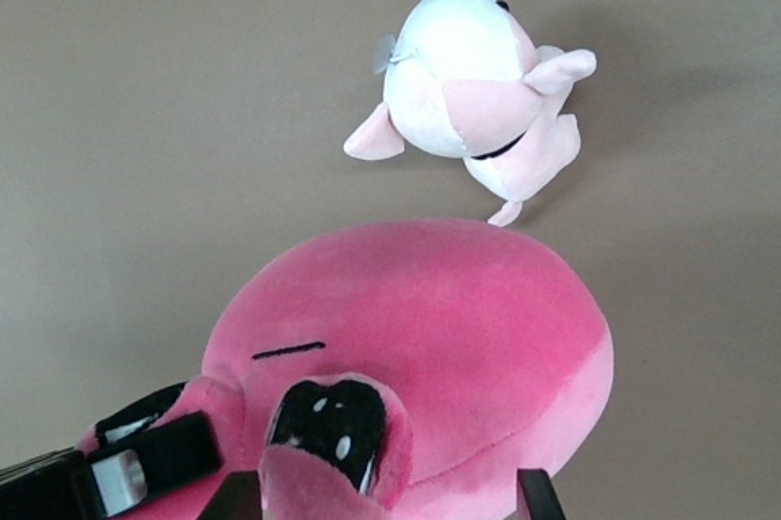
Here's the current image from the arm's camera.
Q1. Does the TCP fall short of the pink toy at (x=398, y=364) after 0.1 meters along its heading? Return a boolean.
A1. False

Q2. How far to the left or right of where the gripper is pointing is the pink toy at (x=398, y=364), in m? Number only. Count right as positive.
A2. 0.001

